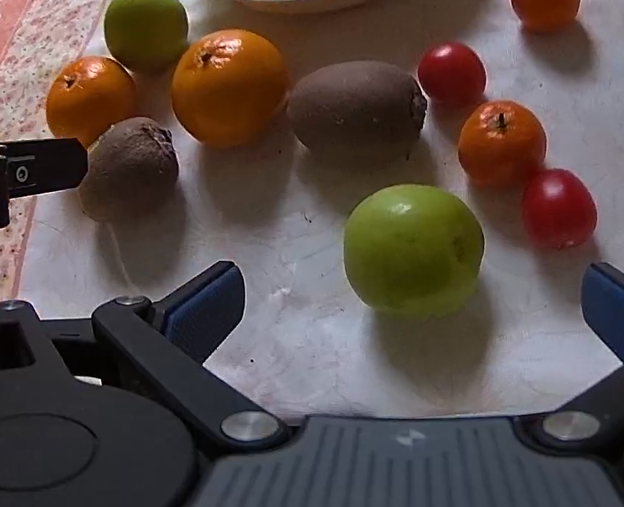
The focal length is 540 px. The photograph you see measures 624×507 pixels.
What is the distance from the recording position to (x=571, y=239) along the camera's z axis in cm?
19.8

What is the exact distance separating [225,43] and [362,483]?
0.776ft

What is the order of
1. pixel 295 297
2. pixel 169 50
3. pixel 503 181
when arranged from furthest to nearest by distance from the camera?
pixel 169 50 → pixel 295 297 → pixel 503 181

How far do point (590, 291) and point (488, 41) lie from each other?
18.6cm

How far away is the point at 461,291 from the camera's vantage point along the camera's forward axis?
195 mm

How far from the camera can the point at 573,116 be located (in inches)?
9.09

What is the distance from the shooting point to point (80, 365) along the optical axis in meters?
0.090

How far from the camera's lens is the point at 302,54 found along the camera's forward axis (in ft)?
0.960

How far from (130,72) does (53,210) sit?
102mm

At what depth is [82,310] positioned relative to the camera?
276 millimetres

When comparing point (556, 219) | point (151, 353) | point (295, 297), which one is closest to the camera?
point (151, 353)

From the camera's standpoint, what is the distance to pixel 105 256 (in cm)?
28.4

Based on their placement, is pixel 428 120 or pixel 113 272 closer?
pixel 428 120

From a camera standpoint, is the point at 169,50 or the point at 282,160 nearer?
the point at 282,160

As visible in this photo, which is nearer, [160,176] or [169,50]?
[160,176]

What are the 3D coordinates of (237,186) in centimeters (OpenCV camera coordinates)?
(-3.8, -3.3, 27.3)

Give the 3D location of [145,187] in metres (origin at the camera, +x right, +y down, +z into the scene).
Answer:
(-0.082, -0.029, 0.258)

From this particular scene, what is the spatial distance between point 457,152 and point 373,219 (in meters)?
0.074

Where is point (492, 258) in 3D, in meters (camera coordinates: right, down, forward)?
(0.075, 0.004, 0.221)

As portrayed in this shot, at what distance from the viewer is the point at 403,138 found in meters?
0.231

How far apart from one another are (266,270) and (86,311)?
0.107 metres

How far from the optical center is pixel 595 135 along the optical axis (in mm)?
224

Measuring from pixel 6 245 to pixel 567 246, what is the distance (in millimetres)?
317
